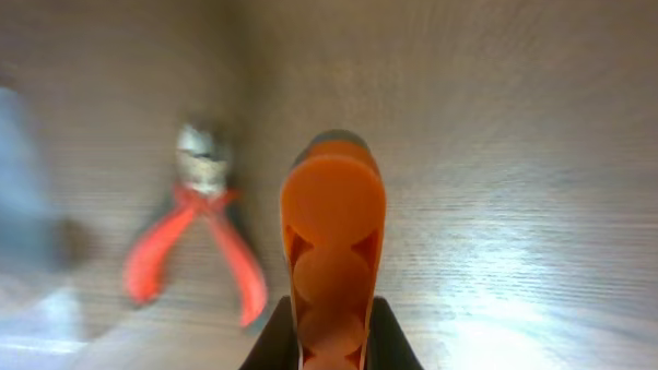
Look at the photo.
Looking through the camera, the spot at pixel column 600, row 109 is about 14 cm away.
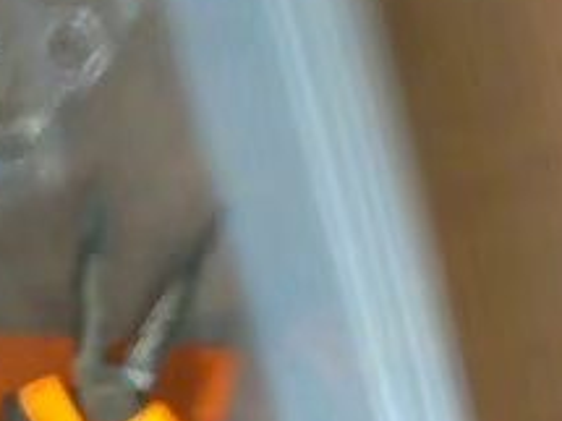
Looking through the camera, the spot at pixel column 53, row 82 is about 24 cm away.
